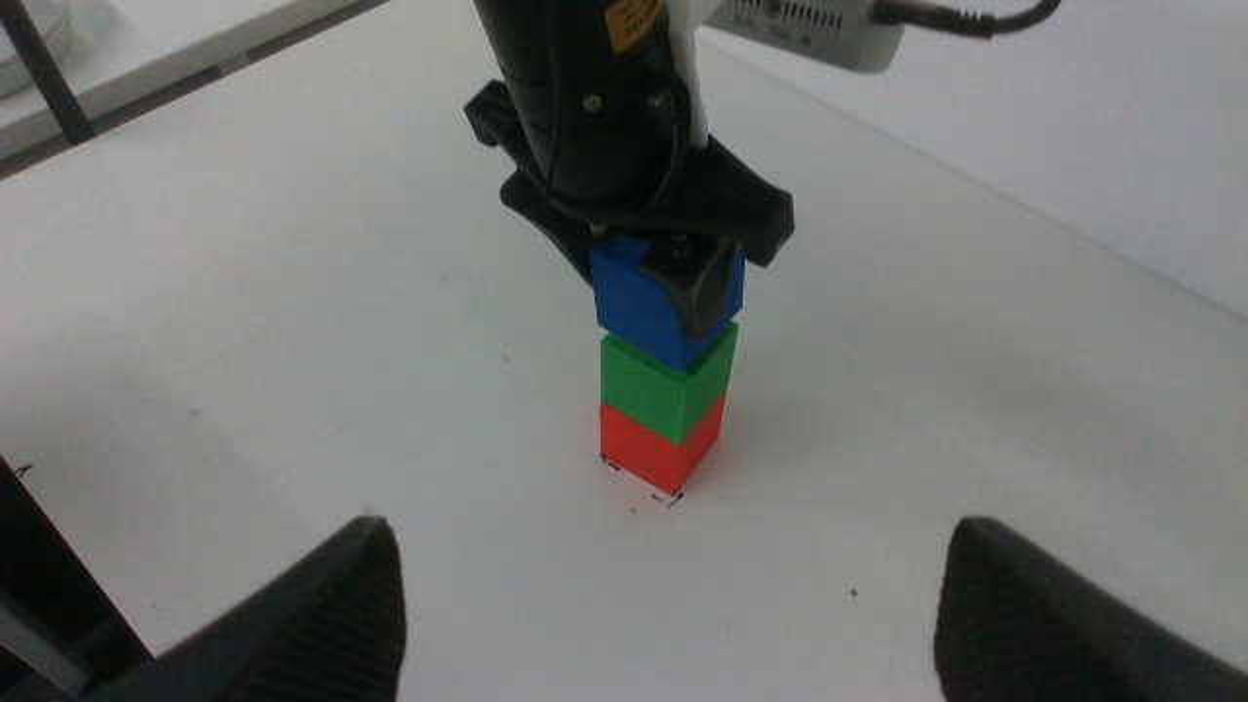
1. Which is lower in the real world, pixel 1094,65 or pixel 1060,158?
Pixel 1060,158
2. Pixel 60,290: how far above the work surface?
~0 mm
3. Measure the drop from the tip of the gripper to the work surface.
~316 mm
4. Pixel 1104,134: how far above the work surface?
~90 mm
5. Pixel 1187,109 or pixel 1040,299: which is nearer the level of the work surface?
Pixel 1040,299
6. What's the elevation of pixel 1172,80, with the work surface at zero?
~141 mm
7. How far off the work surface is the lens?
~428 mm
